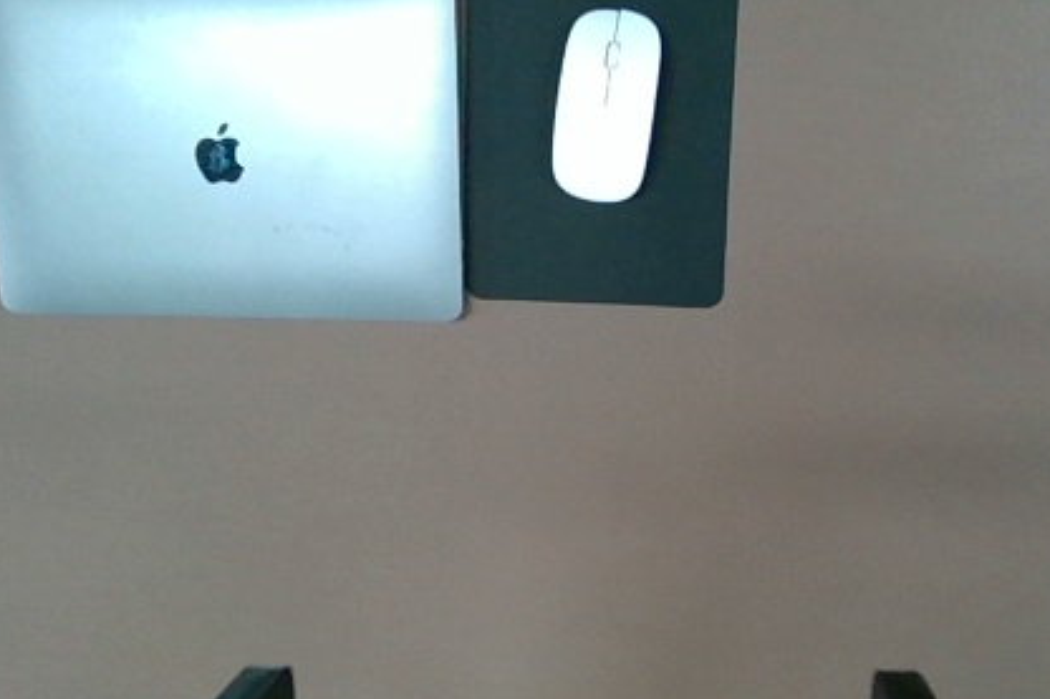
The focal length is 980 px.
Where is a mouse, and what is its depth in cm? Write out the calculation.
Location: (617, 49)
Edge pixels: (594, 199), (618, 9)
Size in pixels = √((618 - 594)² + (199 - 9)²) = 192 px
Physical size ≈ 11.3 cm
Distance = focal length · physical size / size in pixels = 980 · 11.3 / 192 = 57.7 cm
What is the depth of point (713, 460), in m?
0.645
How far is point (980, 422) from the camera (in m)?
0.635
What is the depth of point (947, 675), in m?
0.672
